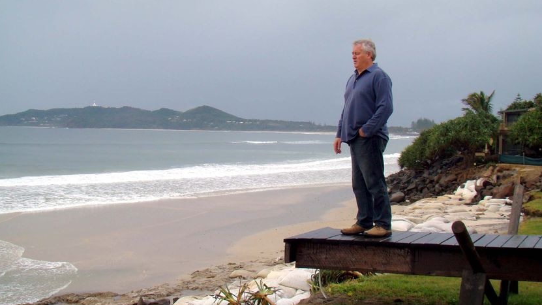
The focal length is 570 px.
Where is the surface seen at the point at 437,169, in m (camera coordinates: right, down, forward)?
(9.21, 0.94, 31.36)

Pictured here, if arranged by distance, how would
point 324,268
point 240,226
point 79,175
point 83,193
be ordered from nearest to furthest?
point 324,268
point 240,226
point 83,193
point 79,175

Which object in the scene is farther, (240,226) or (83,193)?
(83,193)

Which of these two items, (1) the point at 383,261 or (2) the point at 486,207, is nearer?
(1) the point at 383,261

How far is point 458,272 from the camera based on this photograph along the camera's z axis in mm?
4998

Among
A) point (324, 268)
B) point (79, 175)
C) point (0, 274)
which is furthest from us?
point (79, 175)

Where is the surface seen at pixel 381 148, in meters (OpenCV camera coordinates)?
(1.14, -0.04, 5.81)

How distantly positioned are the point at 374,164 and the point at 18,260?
10358 mm

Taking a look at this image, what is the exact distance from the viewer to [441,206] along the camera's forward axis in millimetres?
17649

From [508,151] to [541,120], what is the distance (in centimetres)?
348

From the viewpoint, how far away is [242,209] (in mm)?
21528

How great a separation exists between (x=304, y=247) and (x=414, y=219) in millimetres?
8850

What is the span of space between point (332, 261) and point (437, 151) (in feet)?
93.0

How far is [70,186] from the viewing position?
2812cm

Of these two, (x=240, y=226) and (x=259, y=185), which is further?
(x=259, y=185)

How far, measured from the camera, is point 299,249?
5578 mm

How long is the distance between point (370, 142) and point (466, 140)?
25667 millimetres

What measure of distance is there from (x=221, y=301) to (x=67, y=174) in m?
32.9

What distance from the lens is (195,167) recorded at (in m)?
45.4

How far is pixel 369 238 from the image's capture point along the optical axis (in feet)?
17.9

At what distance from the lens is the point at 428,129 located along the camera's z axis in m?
36.5

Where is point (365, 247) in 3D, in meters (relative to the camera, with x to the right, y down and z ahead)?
(0.89, 0.90, 5.35)

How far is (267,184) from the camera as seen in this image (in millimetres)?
31702
